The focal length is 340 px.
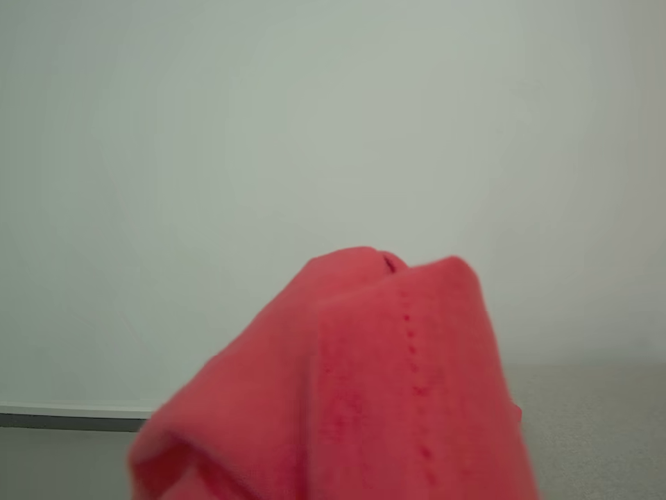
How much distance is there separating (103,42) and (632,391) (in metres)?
1.030

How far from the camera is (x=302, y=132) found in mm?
684

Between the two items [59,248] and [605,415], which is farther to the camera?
[59,248]

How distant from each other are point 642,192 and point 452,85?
0.486 metres

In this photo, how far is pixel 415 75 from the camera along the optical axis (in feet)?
2.158

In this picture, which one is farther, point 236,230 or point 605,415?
point 236,230

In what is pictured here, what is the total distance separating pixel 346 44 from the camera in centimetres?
65.0

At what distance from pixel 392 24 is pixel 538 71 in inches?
11.72

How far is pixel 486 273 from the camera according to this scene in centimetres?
73.8

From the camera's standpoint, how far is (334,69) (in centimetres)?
66.0

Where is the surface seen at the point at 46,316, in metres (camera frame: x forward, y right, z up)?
(0.761, -0.624, -0.145)

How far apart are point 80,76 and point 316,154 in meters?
0.451

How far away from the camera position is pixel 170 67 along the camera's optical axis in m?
0.661

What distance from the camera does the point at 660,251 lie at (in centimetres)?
71.4

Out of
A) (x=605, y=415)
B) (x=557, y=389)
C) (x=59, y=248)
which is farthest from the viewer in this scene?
(x=59, y=248)

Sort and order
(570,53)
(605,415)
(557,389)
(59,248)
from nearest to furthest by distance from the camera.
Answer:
(605,415)
(557,389)
(570,53)
(59,248)

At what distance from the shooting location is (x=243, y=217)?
0.721 m

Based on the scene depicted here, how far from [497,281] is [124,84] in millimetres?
850

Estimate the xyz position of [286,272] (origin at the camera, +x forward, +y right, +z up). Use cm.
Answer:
(73.8, -10.0, -4.9)

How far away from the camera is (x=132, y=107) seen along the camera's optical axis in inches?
26.62

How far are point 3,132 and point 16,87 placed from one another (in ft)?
0.295

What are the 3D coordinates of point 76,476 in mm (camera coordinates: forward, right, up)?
(693, -541, -475)

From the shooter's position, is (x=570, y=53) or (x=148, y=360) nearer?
(x=570, y=53)
